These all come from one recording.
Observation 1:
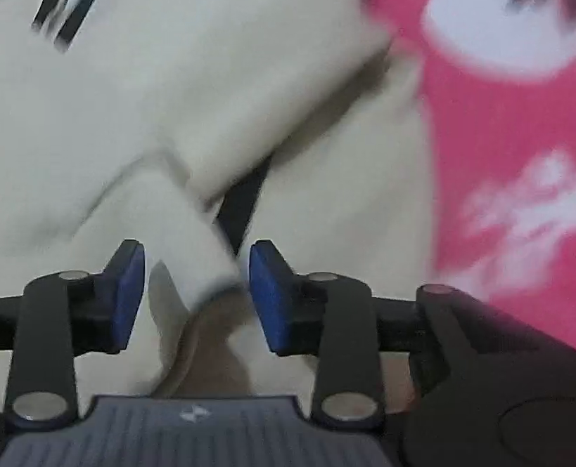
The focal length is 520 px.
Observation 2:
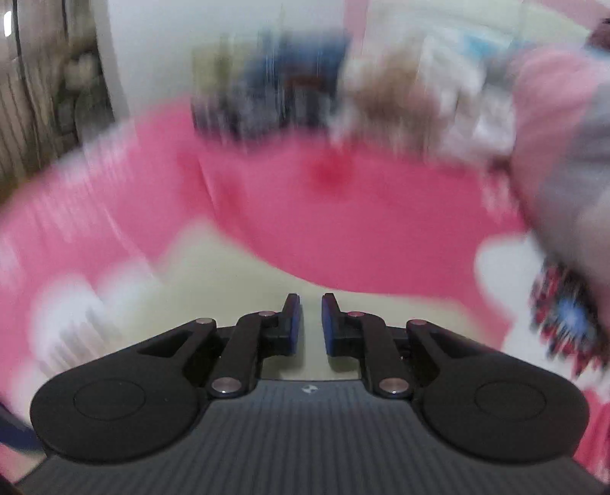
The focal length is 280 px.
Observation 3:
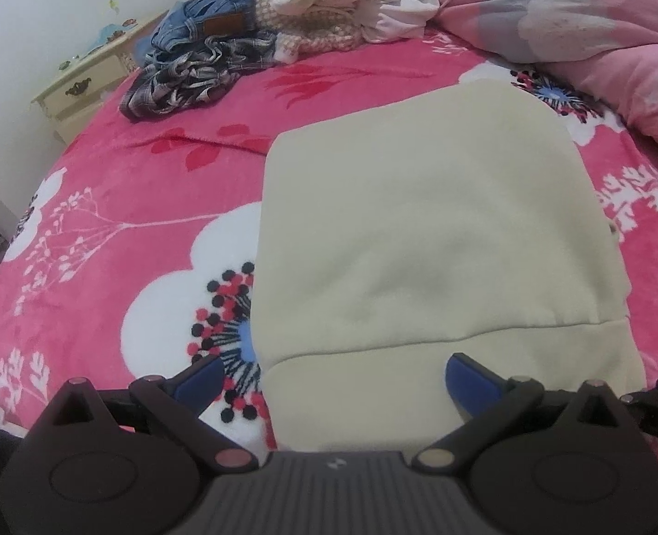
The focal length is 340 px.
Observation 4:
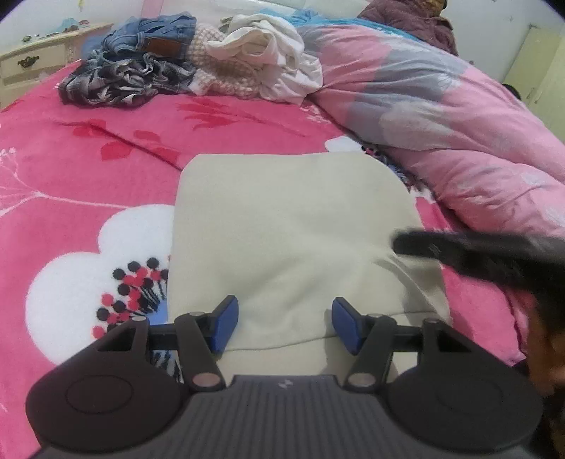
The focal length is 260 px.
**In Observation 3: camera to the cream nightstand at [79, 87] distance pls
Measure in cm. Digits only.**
90.1

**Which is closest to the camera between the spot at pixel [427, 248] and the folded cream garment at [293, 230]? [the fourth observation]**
spot at pixel [427, 248]

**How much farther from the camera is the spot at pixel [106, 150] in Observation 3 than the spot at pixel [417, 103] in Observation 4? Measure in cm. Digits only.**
7.9

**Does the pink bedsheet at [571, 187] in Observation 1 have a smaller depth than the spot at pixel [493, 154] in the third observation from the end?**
Yes

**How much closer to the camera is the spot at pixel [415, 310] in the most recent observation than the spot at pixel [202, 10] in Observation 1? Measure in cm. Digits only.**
10.5

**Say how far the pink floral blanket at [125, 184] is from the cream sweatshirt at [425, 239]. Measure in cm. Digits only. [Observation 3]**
36.3

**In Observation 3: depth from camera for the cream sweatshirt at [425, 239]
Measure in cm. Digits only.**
18.2

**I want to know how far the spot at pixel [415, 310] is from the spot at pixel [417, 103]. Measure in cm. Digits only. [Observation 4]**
35.6

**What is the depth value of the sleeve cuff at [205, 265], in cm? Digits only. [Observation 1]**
15.5

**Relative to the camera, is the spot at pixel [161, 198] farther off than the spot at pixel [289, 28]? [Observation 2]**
No

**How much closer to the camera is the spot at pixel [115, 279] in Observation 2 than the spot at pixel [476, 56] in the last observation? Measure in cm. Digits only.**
76.8

